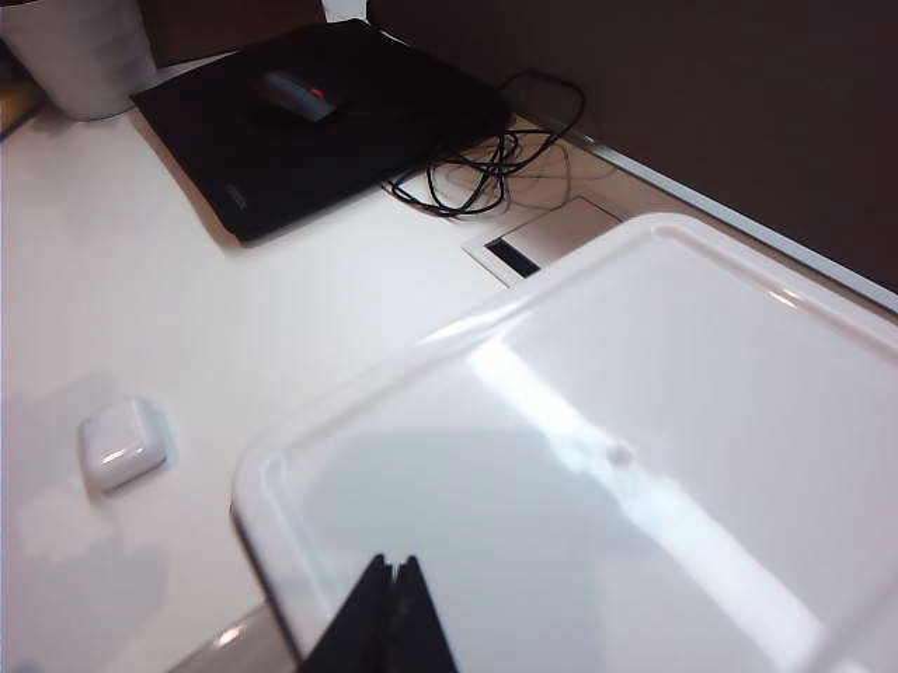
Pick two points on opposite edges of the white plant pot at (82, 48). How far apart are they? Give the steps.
Physical span: about 12.9 cm
Opposite edges: (28, 68), (146, 39)
Span in the image = sqrt((146 - 28)^2 + (68 - 39)^2) = 122 px
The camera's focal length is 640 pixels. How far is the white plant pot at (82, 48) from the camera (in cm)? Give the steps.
Distance = focal length * physical span / span in the image = 640 * 12.9 / 122 = 67.7 cm
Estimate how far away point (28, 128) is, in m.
0.749
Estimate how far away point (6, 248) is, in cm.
56.9
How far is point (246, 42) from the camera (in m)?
0.826
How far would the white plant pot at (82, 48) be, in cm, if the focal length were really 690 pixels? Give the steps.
Distance = focal length * physical span / span in the image = 690 * 12.9 / 122 = 73.0 cm
